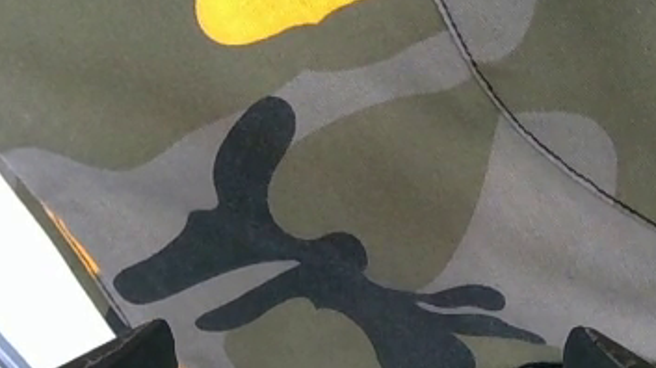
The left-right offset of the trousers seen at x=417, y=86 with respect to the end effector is 0.011m right.
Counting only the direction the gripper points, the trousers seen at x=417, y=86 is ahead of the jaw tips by 0.081m.
